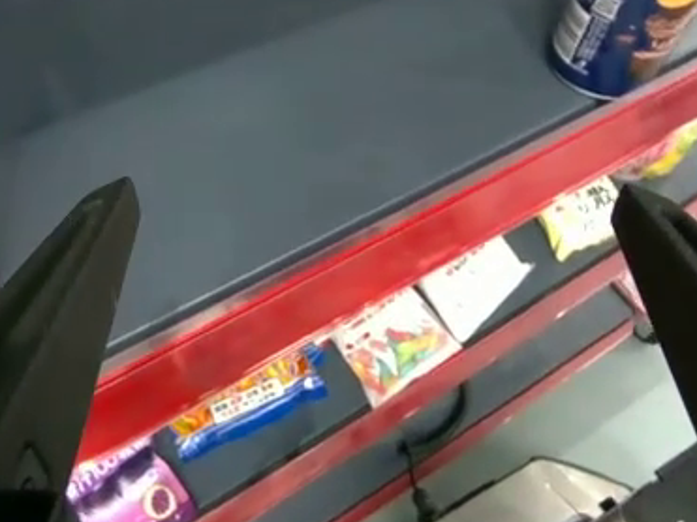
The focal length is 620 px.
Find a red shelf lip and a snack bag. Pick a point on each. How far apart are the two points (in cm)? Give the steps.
Red shelf lip: pixel (357, 513), depth ≈ 102.6 cm
Snack bag: pixel (262, 399), depth ≈ 65.0 cm
Difference across the image ≈ 31.5 cm
Depth difference = 102.6 - 65.0 = 37.6 cm
Straight-line distance = sqrt(difference across the image^2 + depth difference^2) = sqrt(31.5^2 + 37.6^2) = 49.1 cm
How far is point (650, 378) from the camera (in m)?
1.269
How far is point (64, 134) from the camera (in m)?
0.338
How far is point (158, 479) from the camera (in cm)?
61.9
